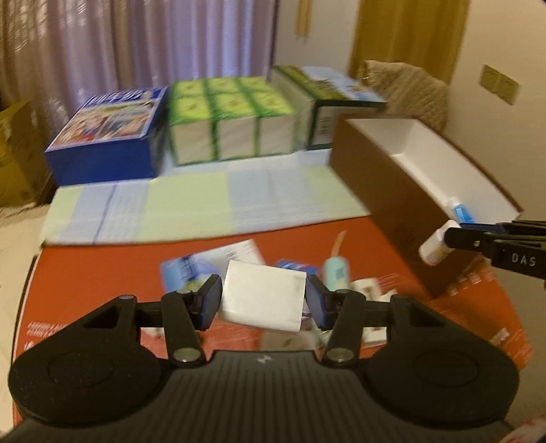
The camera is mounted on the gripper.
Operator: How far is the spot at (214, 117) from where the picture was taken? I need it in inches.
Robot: 17.0 inches
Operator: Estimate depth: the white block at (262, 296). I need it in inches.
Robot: 5.4 inches
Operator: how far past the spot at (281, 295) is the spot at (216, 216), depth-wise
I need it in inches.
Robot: 10.1 inches
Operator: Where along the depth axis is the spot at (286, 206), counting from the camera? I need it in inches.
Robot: 16.7 inches
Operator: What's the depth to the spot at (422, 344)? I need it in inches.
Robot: 2.3 inches
